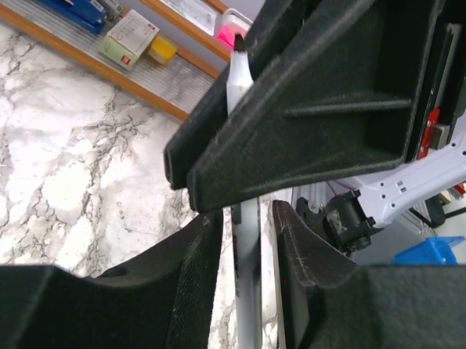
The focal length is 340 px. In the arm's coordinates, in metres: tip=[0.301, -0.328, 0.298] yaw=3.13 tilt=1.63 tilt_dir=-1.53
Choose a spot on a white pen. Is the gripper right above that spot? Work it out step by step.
White pen: at (245, 217)
Spot straight below the gripper: (247, 207)
Offset right in the picture ~ -0.015 m
Offset up in the picture ~ -0.023 m
Picture right, in the arm's axes = (cos(yaw), sin(yaw)) = (cos(3.13), sin(3.13)) = (-1.000, 0.012)
Picture up, in the arm's axes = (-sin(yaw), cos(yaw)) = (-0.012, -1.000)
Move = offset right * picture right + offset up * picture up = -0.015 * (-1.000, 0.012) + (-0.023) * (-0.012, -1.000) = (0.015, 0.023) m
New position = tip + move = (0.301, -0.328) + (0.015, 0.023) = (0.316, -0.305) m
Distance to move = sqrt(0.015**2 + 0.023**2) = 0.027 m
Lined up (within 0.02 m)? 0.027 >= 0.02, so no
